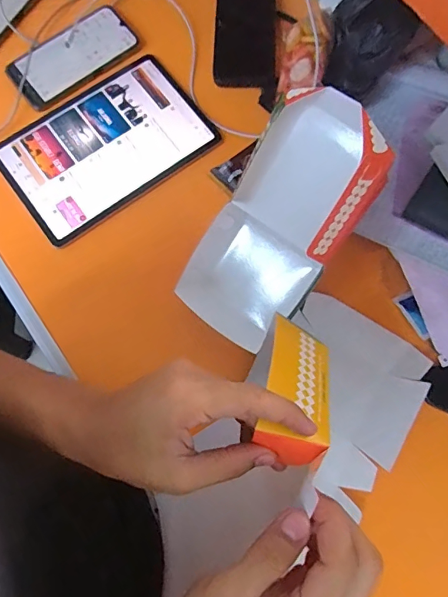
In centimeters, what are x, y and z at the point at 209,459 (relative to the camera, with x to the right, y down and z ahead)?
(-0.8, 9.6, 26.6)

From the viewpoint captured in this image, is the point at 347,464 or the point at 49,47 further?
the point at 49,47

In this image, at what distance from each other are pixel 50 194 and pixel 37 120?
0.353 feet

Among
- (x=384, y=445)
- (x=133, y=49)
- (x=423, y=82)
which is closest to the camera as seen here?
(x=384, y=445)

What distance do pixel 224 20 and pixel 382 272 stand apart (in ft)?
1.32

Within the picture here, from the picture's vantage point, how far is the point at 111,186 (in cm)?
55.6

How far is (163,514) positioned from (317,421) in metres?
0.28

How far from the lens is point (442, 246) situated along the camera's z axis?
0.51 metres

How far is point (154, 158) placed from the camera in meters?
0.57

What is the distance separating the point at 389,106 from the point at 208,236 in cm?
28.5

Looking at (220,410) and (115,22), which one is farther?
(115,22)

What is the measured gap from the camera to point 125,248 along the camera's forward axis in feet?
1.84

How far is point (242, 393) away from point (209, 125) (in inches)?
16.71

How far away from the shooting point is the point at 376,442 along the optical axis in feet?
1.59

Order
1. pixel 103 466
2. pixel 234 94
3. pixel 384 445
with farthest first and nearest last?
1. pixel 234 94
2. pixel 384 445
3. pixel 103 466

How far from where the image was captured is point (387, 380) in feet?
1.68

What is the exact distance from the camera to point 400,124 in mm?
546

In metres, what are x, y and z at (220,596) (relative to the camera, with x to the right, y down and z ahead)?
(-0.002, 0.153, 0.229)

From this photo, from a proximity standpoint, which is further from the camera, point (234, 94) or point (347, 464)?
point (234, 94)

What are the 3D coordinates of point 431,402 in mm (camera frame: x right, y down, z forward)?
(233, 117, 514)

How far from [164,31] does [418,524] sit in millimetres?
692

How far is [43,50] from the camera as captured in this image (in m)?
0.60

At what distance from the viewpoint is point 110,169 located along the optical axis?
0.56m
